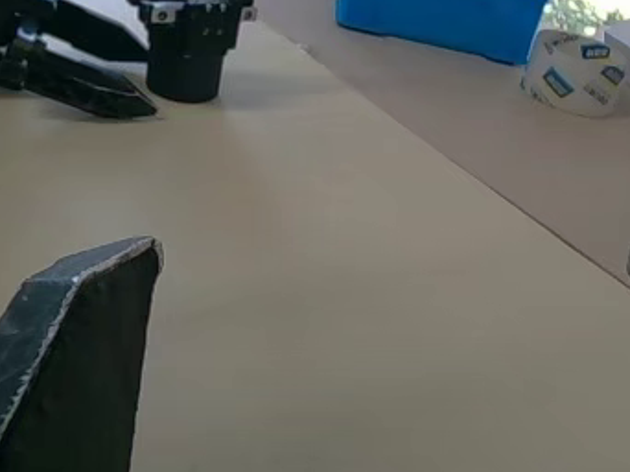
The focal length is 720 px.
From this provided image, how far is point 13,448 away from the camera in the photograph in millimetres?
64

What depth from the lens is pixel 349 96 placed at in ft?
1.706

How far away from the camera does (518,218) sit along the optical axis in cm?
40.5

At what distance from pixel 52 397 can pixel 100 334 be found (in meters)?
0.012

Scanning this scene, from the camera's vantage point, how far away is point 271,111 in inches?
18.57

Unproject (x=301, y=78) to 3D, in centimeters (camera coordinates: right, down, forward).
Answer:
(-1.0, -11.8, 53.5)

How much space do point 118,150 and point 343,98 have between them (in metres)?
0.186

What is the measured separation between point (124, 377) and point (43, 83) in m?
0.356

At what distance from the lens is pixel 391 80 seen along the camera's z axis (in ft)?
1.887

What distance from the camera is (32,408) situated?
6.6 cm

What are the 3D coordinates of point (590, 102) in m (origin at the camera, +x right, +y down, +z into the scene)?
(0.224, -0.108, 0.566)

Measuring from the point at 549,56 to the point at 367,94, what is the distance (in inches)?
6.31

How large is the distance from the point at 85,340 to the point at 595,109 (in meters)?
0.567

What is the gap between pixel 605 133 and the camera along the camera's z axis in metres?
0.566

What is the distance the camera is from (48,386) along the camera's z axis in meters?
0.069

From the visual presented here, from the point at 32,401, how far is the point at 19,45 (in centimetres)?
37.8

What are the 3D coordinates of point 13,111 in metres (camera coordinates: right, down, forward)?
(-0.170, -0.070, 0.412)

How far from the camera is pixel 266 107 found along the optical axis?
47.3 cm
